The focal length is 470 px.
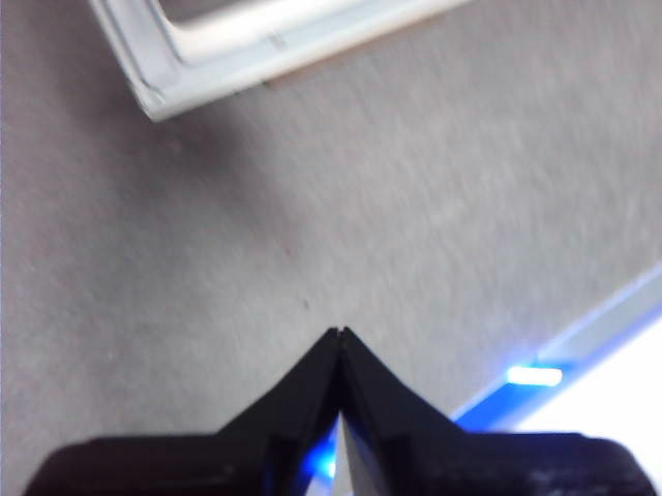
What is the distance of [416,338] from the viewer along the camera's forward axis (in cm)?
31.1

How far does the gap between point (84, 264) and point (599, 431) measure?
355 mm

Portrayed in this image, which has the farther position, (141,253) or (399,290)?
(399,290)

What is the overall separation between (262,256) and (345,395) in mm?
201

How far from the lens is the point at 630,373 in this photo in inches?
13.18

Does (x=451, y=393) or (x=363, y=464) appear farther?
(x=451, y=393)

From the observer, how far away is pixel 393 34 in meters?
0.338

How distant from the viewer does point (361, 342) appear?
0.381 feet

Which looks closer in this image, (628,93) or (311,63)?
(311,63)

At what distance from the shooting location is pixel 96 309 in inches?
11.09

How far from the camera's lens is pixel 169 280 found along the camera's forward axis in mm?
291

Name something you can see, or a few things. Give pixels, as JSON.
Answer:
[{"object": "lowered oven door", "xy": [208, 62]}]

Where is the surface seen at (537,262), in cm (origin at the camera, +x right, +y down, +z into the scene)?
(14.0, 1.0, 33.3)

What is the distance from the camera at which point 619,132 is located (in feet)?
1.172

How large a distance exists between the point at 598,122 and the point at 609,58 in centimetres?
5.5

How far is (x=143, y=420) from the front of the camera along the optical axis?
278mm

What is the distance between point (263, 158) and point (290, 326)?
111mm

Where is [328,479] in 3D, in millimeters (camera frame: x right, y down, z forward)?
(-2, 51, 105)
